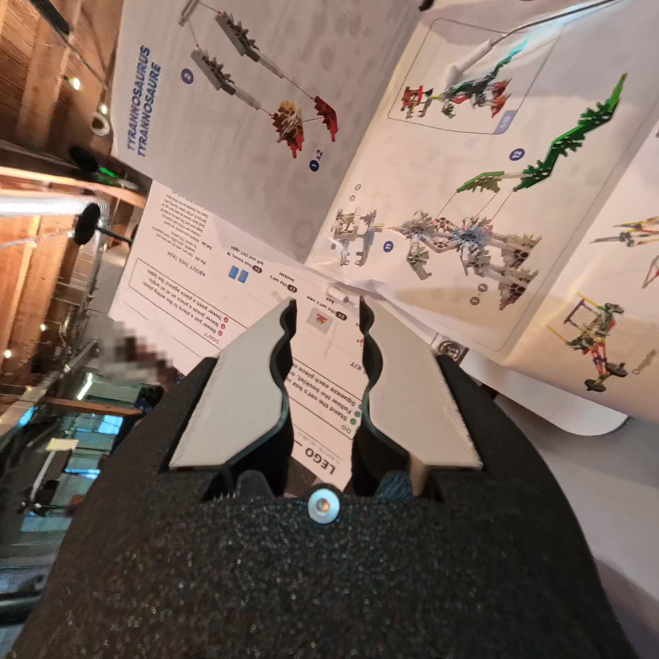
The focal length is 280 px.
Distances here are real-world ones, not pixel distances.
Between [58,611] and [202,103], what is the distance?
0.709 feet

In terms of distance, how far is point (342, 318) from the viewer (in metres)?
0.202

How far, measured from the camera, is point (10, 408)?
15.689 ft

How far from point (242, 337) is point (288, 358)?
19mm

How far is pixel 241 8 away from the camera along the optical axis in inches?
5.93

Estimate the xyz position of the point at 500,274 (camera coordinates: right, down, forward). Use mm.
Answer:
(91, -29, 147)

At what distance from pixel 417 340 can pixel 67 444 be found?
588.9 cm

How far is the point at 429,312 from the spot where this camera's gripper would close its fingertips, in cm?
6.0

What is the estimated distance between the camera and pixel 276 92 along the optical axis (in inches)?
6.57

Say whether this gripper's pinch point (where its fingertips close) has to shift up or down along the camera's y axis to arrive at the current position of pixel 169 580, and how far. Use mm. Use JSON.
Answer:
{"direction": "down", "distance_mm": 54}

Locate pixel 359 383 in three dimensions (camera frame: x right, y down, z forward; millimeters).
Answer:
(22, 39, 199)

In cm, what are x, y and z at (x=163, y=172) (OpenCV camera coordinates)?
(-10.7, -10.1, 17.7)

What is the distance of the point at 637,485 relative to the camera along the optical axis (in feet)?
0.667

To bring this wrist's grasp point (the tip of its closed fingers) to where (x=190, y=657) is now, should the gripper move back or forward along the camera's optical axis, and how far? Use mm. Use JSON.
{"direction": "back", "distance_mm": 115}

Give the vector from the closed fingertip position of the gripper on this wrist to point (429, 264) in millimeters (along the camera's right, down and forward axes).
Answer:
(60, -24, 13)

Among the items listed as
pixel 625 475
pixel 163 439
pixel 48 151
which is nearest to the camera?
pixel 163 439

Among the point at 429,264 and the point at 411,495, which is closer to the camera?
the point at 411,495

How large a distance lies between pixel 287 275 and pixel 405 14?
0.183 metres

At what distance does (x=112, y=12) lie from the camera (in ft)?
12.922

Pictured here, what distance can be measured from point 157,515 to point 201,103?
206 millimetres

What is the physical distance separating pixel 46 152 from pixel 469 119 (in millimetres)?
6134

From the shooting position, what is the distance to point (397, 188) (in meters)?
0.185

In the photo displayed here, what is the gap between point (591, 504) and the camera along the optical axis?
21.9 centimetres

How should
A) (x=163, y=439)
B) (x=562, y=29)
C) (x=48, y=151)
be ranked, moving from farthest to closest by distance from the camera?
(x=48, y=151) → (x=562, y=29) → (x=163, y=439)

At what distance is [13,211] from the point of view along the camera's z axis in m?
2.758

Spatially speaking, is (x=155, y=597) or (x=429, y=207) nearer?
(x=155, y=597)

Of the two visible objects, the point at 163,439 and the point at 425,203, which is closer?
the point at 163,439
